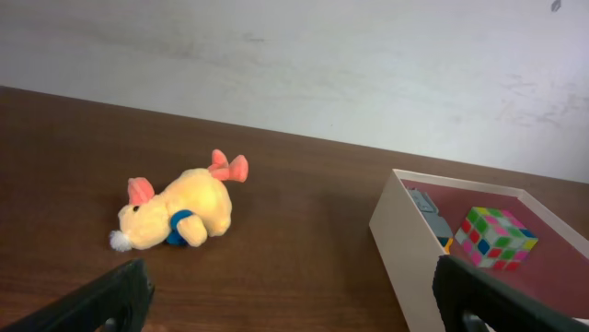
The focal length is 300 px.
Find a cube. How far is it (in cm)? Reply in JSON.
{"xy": [494, 236], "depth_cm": 36.0}
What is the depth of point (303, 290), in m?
0.298
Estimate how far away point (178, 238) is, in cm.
30.3
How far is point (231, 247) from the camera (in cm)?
32.7
